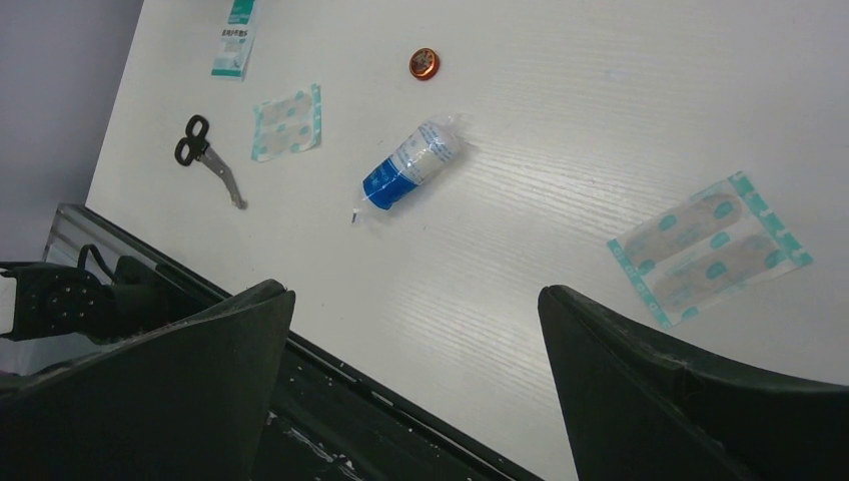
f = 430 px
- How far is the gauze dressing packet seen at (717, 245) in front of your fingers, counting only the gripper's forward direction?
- 0.084 m
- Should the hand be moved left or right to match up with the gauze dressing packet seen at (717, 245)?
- Right
